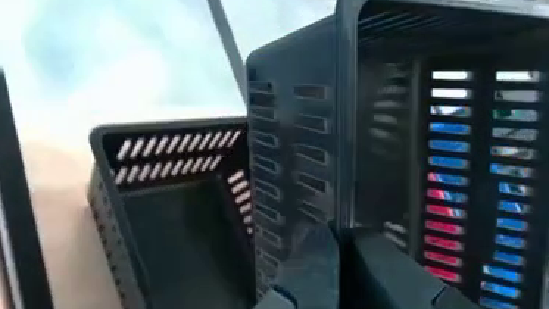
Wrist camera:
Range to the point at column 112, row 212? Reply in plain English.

Along the camera's viewing axis, the point at column 112, row 212 is 21.5 cm out.

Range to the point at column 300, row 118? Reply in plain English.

Along the camera's viewing axis, the point at column 300, row 118 is 11.9 cm out.

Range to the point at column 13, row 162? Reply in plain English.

Along the camera's viewing axis, the point at column 13, row 162 is 21.4 cm out.

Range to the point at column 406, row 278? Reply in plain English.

Along the camera's viewing axis, the point at column 406, row 278 is 7.6 cm out.

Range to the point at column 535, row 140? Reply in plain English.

Along the camera's viewing axis, the point at column 535, row 140 is 15.5 cm out.

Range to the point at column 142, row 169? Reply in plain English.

Along the camera's viewing axis, the point at column 142, row 169 is 26.5 cm out.

